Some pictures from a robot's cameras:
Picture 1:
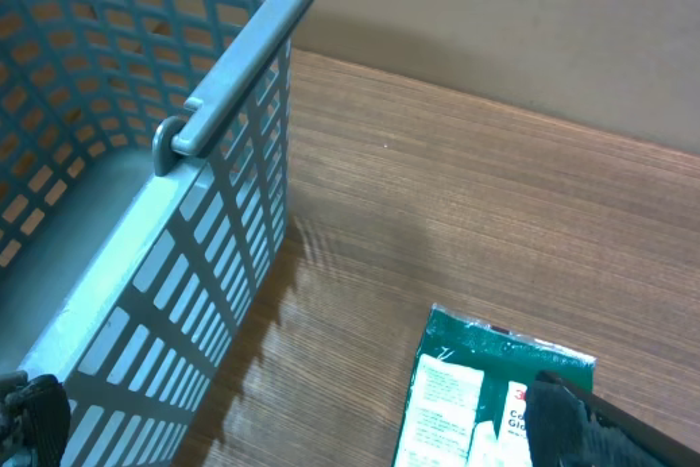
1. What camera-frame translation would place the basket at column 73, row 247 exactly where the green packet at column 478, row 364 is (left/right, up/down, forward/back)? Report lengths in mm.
366 mm right; 96 mm down; 54 mm back
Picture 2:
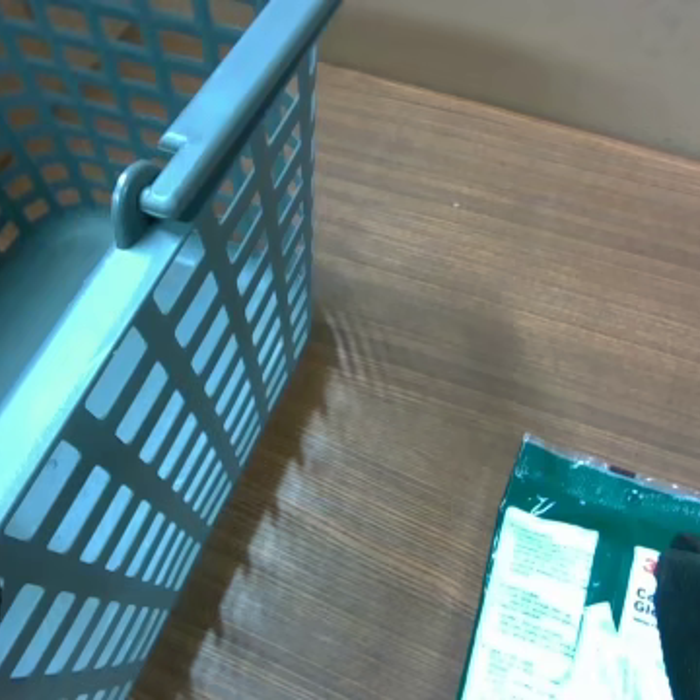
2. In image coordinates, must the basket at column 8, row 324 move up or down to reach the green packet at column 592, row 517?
down
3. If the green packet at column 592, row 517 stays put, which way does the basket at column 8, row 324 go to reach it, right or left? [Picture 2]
right
